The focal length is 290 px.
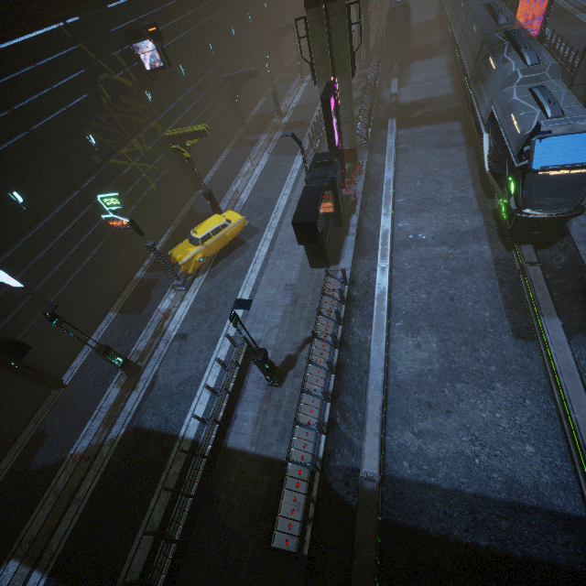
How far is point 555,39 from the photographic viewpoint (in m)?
25.5

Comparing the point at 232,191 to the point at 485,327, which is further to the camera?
the point at 232,191

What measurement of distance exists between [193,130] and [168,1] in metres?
10.9

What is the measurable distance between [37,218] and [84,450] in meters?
11.5

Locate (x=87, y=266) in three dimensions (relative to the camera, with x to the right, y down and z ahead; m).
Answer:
(-11.92, -1.51, 16.98)

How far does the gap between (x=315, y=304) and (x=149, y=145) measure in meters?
17.3

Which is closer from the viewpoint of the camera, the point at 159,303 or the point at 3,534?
the point at 3,534

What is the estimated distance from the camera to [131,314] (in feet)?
58.2

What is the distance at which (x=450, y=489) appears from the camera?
9914mm

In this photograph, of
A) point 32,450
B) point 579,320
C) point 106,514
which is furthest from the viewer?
point 32,450

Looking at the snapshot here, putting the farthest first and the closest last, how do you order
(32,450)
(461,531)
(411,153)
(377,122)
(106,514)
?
(377,122), (411,153), (32,450), (106,514), (461,531)

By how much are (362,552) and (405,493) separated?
7.71 feet

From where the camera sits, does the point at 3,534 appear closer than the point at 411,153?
Yes

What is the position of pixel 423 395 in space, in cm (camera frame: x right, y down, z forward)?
(533, 417, 1197)

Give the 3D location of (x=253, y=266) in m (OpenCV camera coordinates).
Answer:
(-2.42, -1.58, 17.77)

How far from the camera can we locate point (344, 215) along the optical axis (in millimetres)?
18500

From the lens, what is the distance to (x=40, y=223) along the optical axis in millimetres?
14742

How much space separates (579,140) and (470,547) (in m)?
14.6

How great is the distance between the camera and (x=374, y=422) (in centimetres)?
1110

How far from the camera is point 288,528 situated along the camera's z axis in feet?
29.5

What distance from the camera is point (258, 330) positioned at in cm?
1469

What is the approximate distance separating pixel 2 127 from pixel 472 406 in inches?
916

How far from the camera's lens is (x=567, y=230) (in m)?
14.1
